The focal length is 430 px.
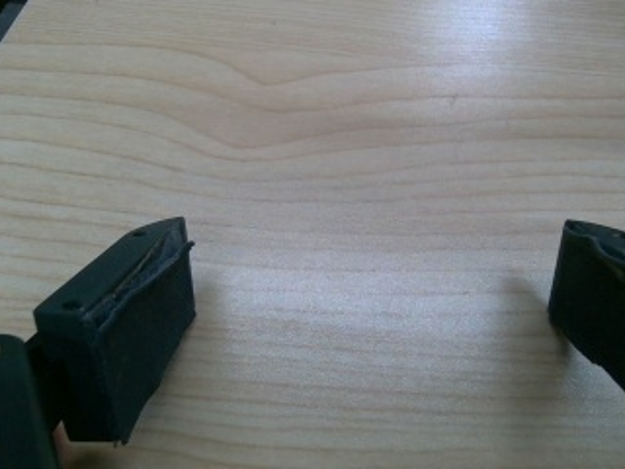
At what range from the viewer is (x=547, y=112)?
0.407 ft

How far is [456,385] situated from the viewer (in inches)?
3.63

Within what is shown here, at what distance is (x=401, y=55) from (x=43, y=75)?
11.5 centimetres

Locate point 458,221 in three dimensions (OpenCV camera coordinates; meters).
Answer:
(0.038, -0.003, 0.110)

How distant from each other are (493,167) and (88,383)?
0.11m

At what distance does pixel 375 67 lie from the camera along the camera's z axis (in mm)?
135

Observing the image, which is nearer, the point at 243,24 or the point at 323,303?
the point at 323,303

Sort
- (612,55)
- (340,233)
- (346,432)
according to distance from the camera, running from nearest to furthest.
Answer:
(346,432)
(340,233)
(612,55)

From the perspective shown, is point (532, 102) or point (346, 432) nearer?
point (346, 432)

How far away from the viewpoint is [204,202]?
0.12 metres

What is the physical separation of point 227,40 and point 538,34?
0.342 ft

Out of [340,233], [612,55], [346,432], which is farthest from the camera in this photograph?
[612,55]

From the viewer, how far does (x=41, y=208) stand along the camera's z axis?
0.383 feet

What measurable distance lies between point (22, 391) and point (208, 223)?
6.4 centimetres

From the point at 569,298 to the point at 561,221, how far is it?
0.114 feet

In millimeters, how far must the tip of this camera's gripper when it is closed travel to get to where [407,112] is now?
44

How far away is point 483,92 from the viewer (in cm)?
12.8

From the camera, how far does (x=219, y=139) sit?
125mm

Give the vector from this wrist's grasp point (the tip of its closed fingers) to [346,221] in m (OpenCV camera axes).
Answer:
(-0.005, -0.005, 0.000)

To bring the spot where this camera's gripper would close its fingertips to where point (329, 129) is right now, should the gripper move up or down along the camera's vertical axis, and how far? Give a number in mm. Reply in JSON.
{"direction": "up", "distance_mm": 33}

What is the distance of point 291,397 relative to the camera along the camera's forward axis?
9.3cm

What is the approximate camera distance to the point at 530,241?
0.349 ft

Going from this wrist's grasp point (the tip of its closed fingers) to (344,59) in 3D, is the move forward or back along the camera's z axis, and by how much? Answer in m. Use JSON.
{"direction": "forward", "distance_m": 0.026}

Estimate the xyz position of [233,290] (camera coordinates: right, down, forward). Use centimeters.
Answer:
(-1.9, 1.4, 10.4)

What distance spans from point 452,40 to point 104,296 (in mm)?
130

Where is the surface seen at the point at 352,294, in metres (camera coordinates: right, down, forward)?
(0.010, 0.014, 0.102)

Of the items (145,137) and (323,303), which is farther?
(145,137)
